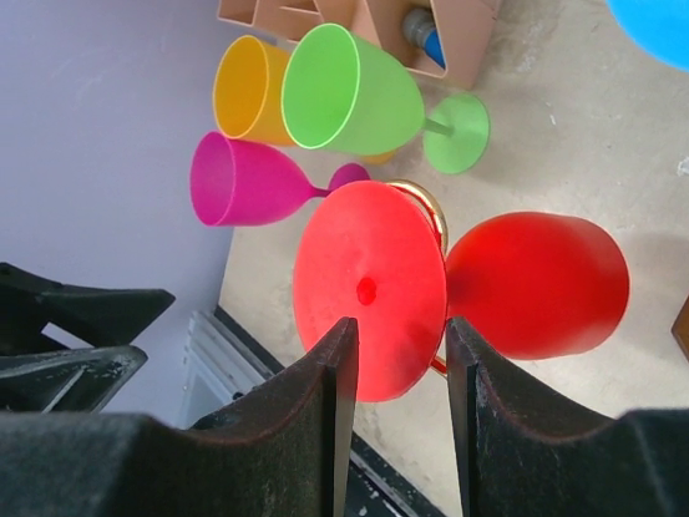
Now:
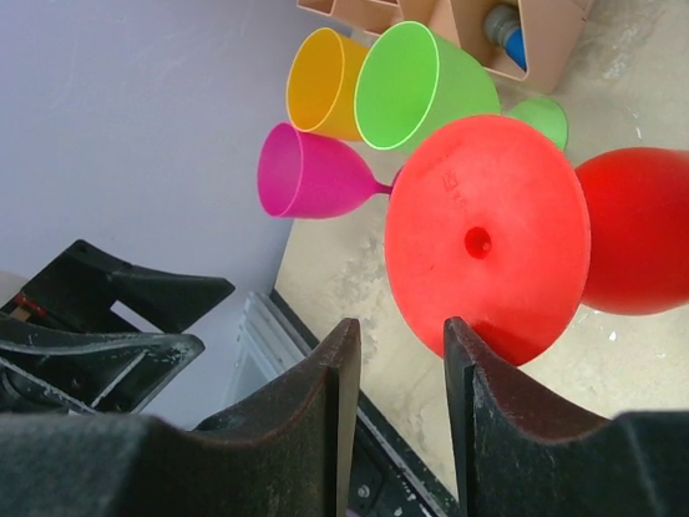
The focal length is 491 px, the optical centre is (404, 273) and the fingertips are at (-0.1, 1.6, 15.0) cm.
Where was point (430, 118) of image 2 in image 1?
[356, 116]
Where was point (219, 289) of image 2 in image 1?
[159, 300]
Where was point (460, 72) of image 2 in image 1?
[382, 72]
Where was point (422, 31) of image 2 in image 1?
[342, 33]
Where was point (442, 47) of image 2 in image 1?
[363, 49]
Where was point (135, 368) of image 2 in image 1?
[74, 386]
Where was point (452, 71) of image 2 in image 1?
[374, 71]
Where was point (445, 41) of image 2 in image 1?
[366, 43]
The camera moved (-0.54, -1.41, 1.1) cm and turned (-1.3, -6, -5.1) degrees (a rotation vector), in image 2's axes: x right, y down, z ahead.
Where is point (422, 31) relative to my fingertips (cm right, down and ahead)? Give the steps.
In image 1: (342, 33)
Lens distortion: small
Without the rotation = (342, 33) rotated by (1.3, 6, 5.1) degrees = (415, 18)
Parallax in y = 18 - 31 = -13 px
Pixels from centre = 18 - 273 = -255 px
Depth = (focal length * move down - pixels from centre * move ahead) / parallax = (491 * (-1.41) - (-255) * 1.1) / (-13) = (-692.31 - (-280.5)) / (-13) = -411.81 / (-13) = 31.7 cm
Right of the camera = (x - centre x) * depth / focal length = (422 - 404) * 31.7 / 491 = 1.2 cm
Down from the camera = (y - centre y) * depth / focal length = (31 - 273) * 31.7 / 491 = -15.6 cm
Offset = (right, down, depth) - fingertips = (1.2, -15.6, 31.7) - (-0.1, 1.6, 15.0) = (1.3, -17.2, 16.7) cm
Between the fingers? no
